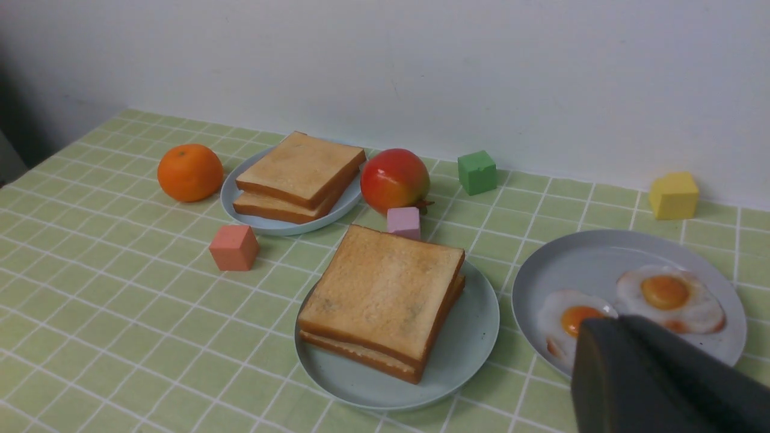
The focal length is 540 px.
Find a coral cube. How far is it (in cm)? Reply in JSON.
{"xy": [233, 247], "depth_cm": 57.6}
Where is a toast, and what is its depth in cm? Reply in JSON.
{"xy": [298, 173], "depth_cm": 65.9}
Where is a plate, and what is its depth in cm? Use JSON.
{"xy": [362, 386], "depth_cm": 46.4}
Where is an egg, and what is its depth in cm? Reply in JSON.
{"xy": [664, 295], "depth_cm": 47.8}
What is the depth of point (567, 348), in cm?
45.7
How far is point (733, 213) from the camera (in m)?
0.56
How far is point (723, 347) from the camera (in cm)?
43.8
